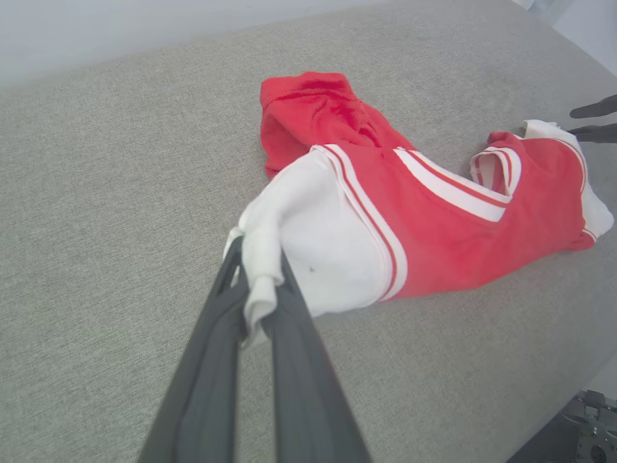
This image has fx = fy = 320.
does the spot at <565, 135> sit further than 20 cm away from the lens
yes
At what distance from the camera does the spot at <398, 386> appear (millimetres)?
about 235 mm
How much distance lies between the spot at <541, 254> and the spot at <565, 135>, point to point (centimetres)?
about 13.1 cm
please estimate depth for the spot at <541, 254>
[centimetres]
about 26.6 cm
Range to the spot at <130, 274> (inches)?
about 8.5 in
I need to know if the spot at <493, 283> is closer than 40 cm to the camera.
yes
